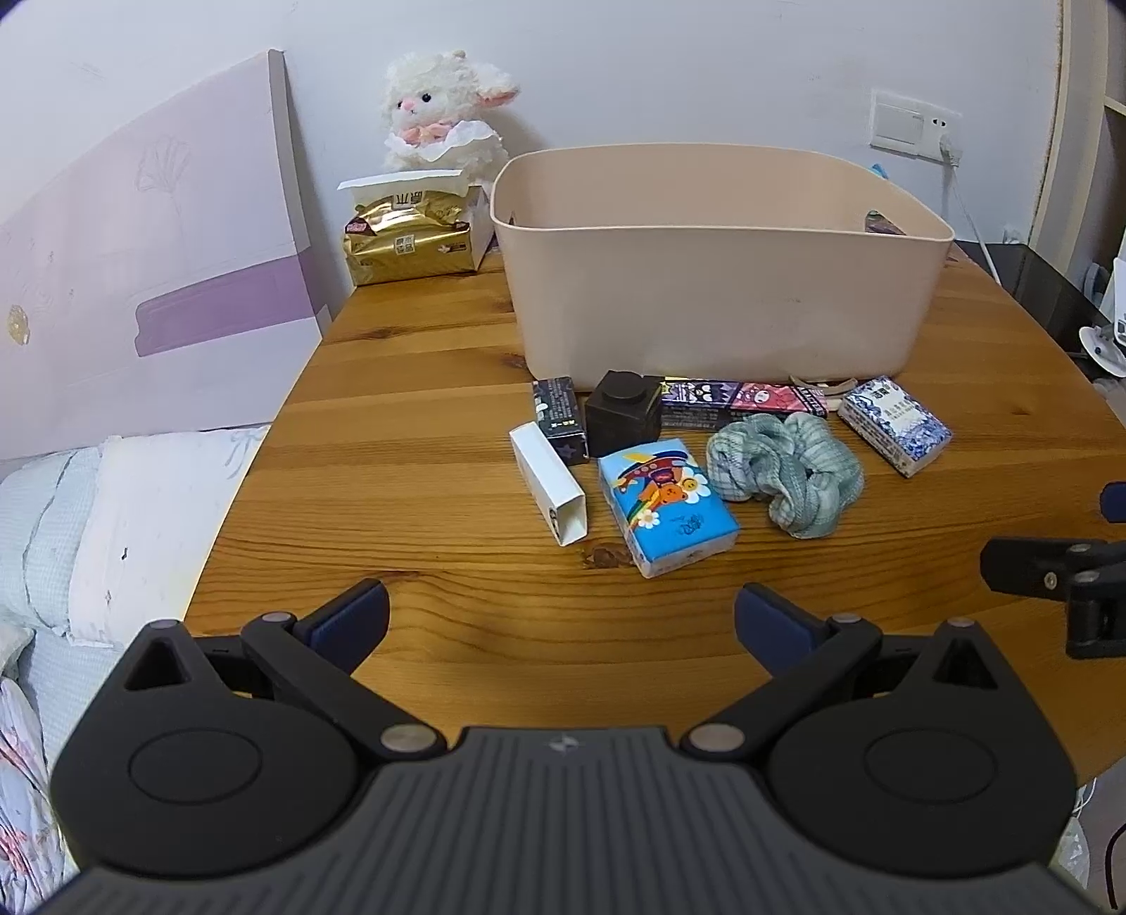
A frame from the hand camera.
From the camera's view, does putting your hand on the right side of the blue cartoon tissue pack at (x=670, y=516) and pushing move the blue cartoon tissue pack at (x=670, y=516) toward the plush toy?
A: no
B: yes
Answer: B: yes
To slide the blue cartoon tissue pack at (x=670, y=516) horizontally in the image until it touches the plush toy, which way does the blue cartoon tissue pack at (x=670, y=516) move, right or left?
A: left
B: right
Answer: A: left
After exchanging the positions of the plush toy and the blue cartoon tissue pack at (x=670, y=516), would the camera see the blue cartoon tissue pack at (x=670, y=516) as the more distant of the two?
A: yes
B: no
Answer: A: yes
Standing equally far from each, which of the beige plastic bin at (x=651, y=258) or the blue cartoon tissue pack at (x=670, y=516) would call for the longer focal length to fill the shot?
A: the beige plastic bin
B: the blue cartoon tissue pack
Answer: B: the blue cartoon tissue pack
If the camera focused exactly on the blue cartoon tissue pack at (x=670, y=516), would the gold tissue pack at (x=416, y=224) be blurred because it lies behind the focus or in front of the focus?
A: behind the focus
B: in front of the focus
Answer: A: behind the focus
